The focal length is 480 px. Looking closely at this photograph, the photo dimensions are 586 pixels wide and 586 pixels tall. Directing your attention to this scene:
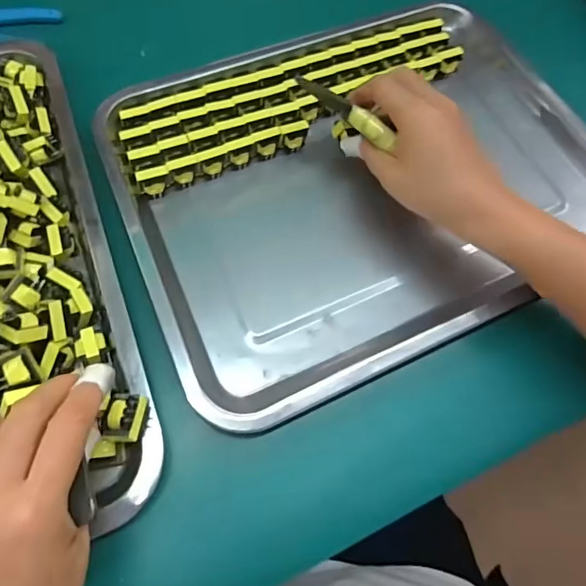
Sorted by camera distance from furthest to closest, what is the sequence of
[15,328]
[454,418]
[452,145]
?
[454,418] → [452,145] → [15,328]

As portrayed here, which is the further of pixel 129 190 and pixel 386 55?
pixel 386 55

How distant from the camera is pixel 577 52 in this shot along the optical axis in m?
0.571

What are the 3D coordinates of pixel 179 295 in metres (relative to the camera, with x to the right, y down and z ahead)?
(-0.083, -0.001, 0.343)

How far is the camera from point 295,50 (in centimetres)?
42.1

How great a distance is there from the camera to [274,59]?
41.1 centimetres

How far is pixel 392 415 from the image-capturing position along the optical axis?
339 mm

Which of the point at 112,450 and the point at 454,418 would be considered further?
the point at 454,418

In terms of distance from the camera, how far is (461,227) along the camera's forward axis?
0.328 metres

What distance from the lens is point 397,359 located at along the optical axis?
0.338 meters

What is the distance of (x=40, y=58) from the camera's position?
0.375 meters

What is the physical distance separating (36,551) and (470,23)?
1.739ft

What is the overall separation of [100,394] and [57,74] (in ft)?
0.940

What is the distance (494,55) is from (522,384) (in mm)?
326

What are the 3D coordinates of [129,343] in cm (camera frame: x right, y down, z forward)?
(-10.7, 3.0, 30.9)

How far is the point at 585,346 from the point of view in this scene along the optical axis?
339mm

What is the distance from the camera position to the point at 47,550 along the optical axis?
210 mm

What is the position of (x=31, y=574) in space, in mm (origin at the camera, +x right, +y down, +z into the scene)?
(-106, 110, 206)

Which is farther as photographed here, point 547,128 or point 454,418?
point 547,128

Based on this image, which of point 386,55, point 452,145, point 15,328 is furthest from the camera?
point 386,55

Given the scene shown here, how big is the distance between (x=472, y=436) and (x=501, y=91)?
12.31 inches

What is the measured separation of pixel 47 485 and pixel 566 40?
0.698 metres

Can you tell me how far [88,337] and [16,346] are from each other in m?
0.041
